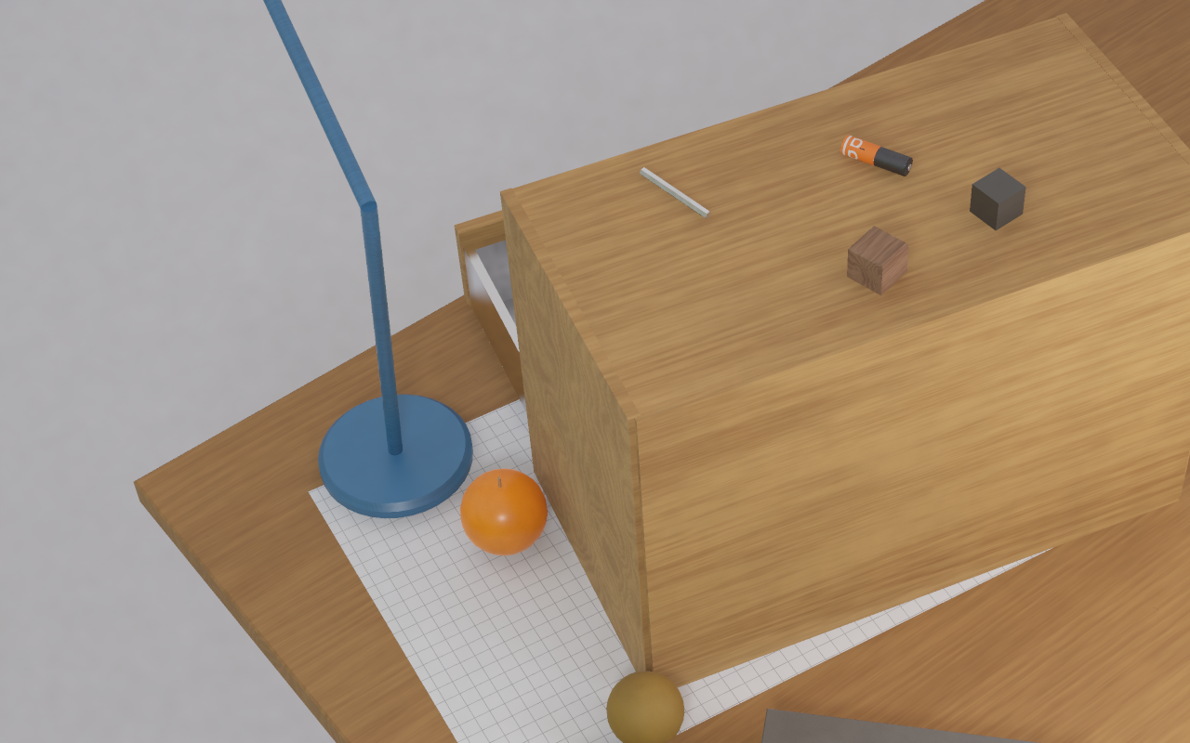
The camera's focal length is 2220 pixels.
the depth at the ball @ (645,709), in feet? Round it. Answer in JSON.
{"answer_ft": 5}
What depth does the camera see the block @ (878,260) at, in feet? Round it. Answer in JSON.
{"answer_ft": 5}
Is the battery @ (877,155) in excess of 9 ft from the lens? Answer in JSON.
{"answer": false}
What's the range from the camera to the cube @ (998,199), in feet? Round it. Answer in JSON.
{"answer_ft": 5}
